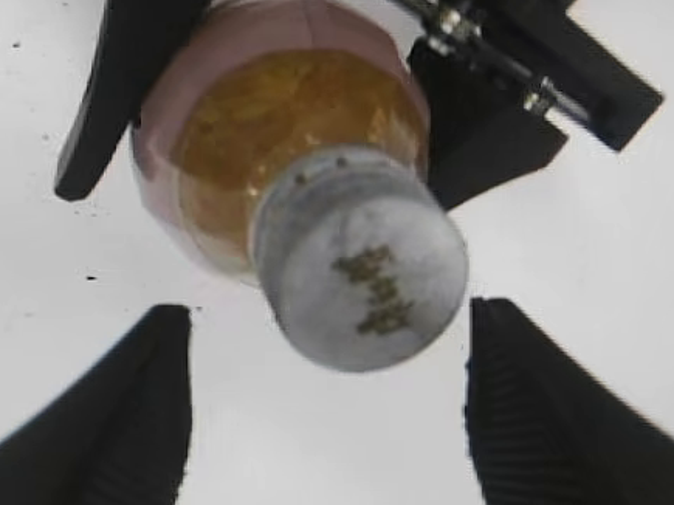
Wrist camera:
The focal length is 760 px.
Of the cap @ (363, 268) and pixel (180, 103), the one sitting further away is pixel (180, 103).
Measured from the camera, pixel (178, 302) is 34.6 cm away.
Measured from the camera, the closer of pixel (447, 267) and pixel (617, 451) is pixel (617, 451).
Out of pixel (490, 450) and pixel (547, 22), the one further from the camera is pixel (547, 22).
